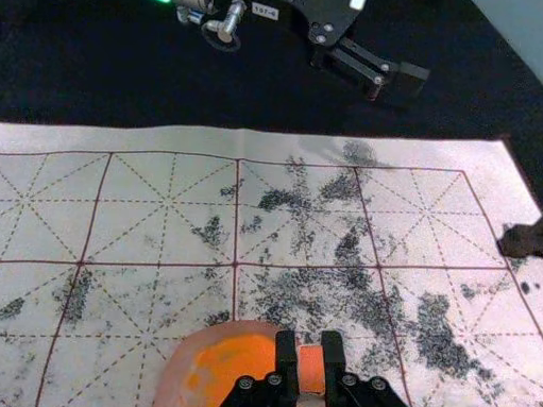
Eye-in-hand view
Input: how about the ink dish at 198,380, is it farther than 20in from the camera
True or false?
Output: False.
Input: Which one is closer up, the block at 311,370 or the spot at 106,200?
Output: The nearer one is the block at 311,370.
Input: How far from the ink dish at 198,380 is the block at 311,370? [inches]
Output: Roughly 3.5in.
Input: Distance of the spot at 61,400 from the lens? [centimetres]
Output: Maybe 21.7cm.
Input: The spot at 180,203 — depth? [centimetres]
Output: Estimated at 30.8cm.
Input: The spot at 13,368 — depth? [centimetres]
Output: Looks like 22.5cm.
